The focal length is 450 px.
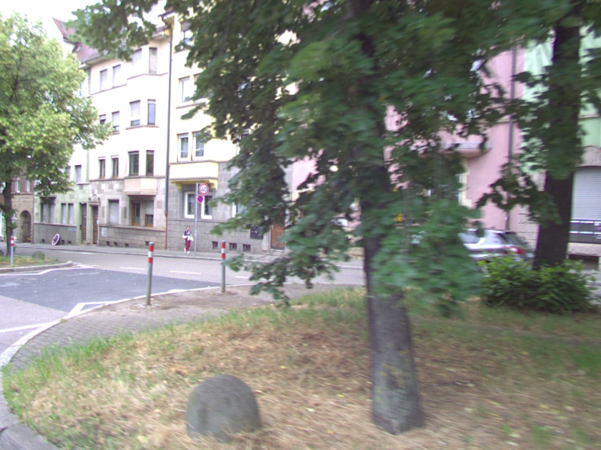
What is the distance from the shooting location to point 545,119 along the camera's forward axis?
4.53m

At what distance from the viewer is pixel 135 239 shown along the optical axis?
2929 cm

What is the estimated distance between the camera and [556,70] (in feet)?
12.5

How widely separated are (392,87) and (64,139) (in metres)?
16.1

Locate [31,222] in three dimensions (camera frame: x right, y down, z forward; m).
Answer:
(-25.82, -0.17, 40.55)

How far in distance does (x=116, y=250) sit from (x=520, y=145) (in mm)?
25443

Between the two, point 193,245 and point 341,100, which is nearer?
point 341,100

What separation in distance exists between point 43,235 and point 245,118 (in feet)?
129

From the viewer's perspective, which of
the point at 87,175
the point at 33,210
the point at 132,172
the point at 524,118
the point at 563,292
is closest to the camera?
the point at 563,292

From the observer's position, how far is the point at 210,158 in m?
24.3

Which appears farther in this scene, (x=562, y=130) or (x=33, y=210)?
(x=33, y=210)

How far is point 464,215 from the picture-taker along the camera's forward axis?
257cm

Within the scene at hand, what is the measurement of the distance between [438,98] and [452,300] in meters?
6.21

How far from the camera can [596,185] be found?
15.6 meters

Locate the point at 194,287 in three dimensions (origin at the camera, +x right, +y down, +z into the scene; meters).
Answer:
(-2.61, 1.50, 10.85)

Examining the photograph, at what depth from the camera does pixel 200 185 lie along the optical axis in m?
25.5

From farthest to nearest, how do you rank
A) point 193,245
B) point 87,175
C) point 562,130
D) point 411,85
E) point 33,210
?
point 33,210 → point 87,175 → point 193,245 → point 562,130 → point 411,85

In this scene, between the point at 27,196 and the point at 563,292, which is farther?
the point at 27,196

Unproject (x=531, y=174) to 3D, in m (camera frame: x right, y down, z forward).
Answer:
(1.71, -0.37, 3.60)

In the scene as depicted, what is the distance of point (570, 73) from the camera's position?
3673 mm

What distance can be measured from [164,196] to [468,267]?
26690 mm

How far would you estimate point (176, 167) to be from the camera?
2574cm

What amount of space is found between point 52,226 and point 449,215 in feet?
131
